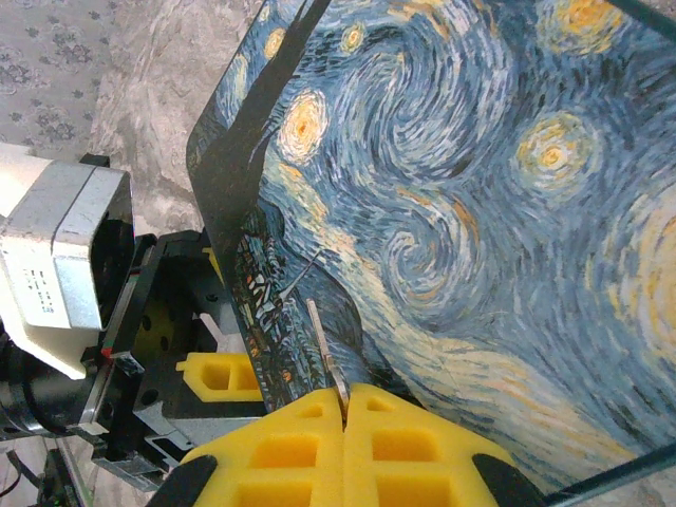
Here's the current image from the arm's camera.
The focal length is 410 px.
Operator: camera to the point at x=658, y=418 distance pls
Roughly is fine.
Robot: 6 centimeters
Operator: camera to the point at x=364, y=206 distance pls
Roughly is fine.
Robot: 11 centimeters
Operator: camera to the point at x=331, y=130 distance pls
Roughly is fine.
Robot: 12 centimeters
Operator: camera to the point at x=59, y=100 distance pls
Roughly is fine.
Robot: 58 centimeters
